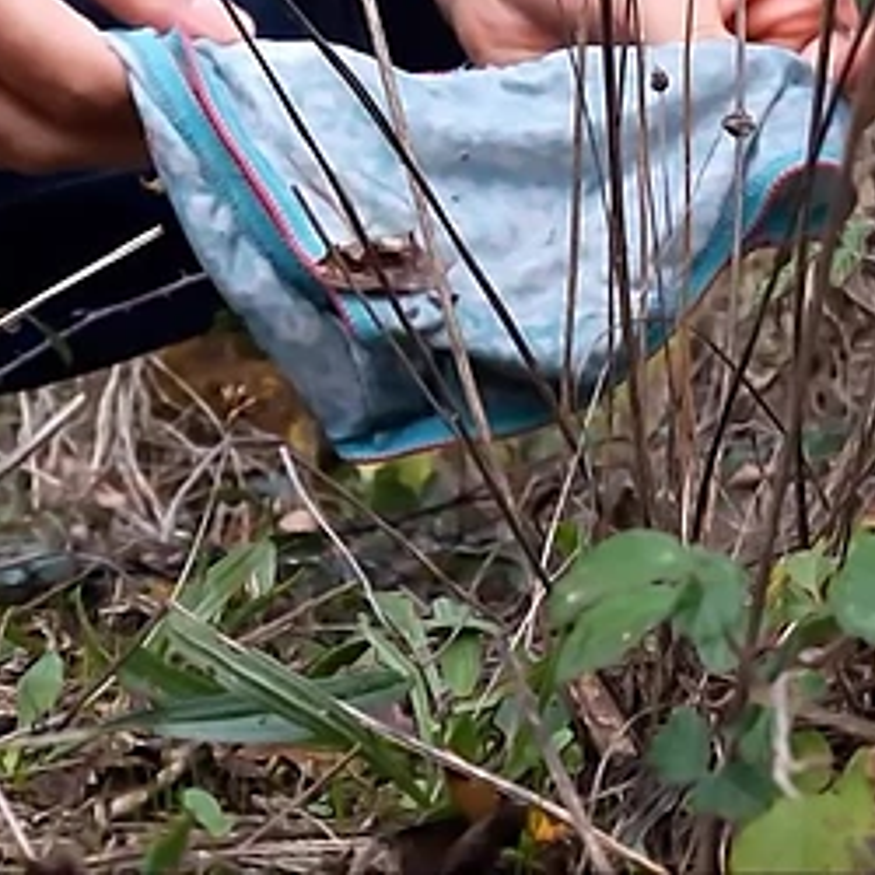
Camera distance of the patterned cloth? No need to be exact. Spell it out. Ninety-five centimetres.
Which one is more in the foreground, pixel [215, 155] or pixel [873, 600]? Pixel [873, 600].
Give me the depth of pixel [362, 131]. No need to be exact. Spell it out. Ninety-three centimetres.
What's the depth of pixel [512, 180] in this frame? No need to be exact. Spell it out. Ninety-six centimetres.
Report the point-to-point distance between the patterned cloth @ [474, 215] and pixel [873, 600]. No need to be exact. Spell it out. Thirty-four centimetres.
